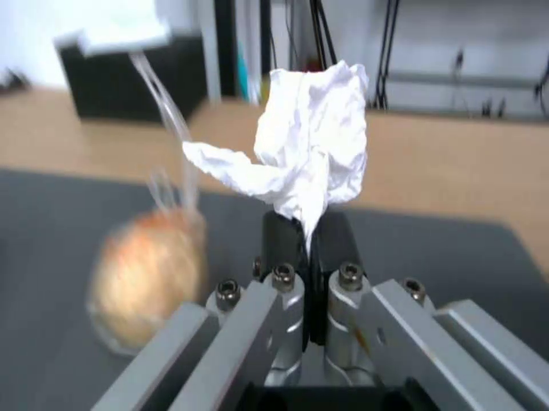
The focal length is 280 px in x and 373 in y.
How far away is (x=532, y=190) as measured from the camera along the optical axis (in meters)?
0.370

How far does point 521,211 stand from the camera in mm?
339

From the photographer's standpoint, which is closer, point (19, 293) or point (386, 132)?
point (19, 293)

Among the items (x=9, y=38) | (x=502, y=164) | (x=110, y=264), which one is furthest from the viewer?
(x=9, y=38)

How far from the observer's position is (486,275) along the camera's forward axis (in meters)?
0.268

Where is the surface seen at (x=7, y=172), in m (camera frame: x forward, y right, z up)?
(0.335, -0.332, 0.034)

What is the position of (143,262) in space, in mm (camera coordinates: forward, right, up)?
(192, -93, -28)

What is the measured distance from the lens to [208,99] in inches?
20.45

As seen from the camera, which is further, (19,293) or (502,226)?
(502,226)

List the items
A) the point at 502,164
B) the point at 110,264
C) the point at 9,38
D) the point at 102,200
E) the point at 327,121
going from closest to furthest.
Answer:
the point at 327,121 < the point at 110,264 < the point at 102,200 < the point at 502,164 < the point at 9,38

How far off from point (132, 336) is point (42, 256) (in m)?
0.135

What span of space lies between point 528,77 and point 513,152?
272.8cm

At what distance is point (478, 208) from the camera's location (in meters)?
0.340

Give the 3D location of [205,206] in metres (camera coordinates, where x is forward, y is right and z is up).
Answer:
(0.307, -0.080, 0.002)

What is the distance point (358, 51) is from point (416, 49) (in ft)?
1.597

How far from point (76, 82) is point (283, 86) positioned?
479 mm

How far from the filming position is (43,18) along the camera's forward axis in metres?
0.550

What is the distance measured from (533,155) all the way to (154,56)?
1.991 feet

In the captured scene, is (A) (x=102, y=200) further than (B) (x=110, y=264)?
Yes

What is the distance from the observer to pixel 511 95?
2.374 metres

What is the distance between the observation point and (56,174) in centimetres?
33.4

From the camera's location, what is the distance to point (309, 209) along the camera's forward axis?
11.9 centimetres

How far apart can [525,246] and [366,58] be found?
252.3cm
